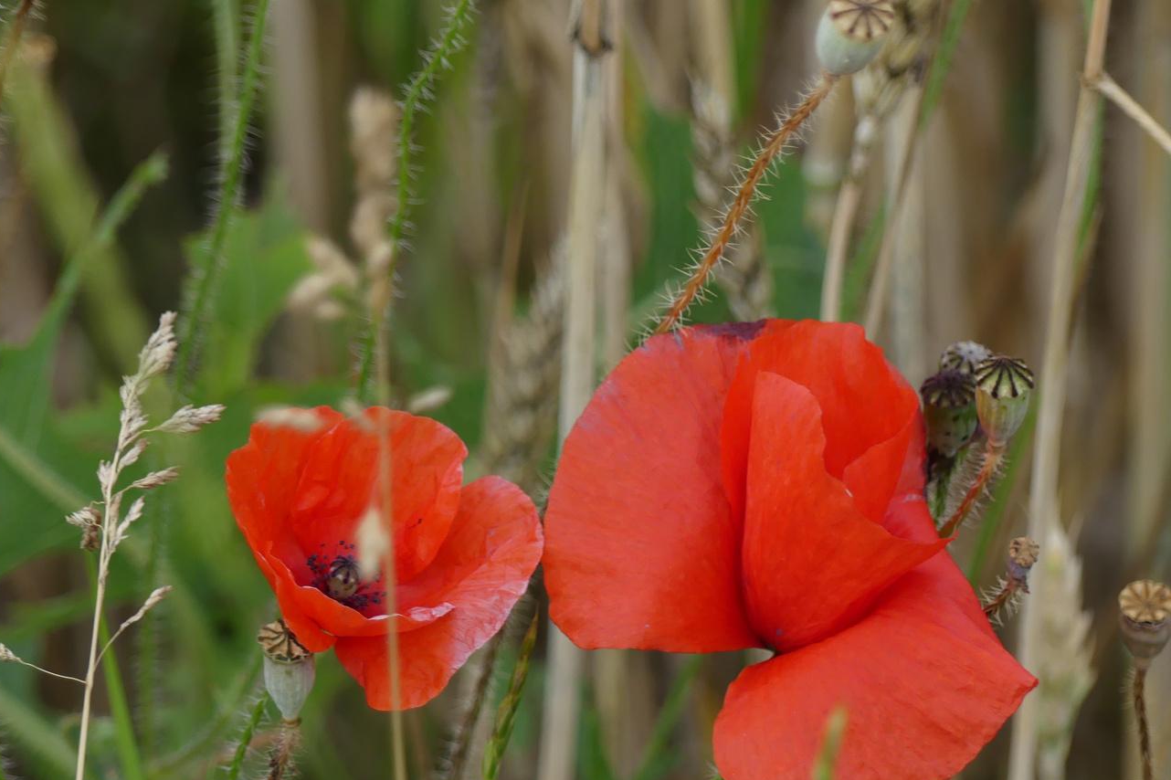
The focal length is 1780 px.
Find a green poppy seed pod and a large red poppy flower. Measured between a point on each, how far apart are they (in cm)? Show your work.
Green poppy seed pod: at (286, 669), depth ~ 25.4 cm
Large red poppy flower: at (782, 556), depth ~ 25.4 cm
Offset in the image plane ~ 7.2 cm
Depth offset = 25.4 - 25.4 = 0.0 cm
Straight-line distance = sqrt(offset in the image plane**2 + depth offset**2) = sqrt(7.2**2 + 0.0**2) = 7.2 cm
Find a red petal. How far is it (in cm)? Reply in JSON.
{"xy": [650, 507], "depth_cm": 26.5}
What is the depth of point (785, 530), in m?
0.251
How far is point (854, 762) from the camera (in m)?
0.244
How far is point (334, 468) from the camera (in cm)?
26.9
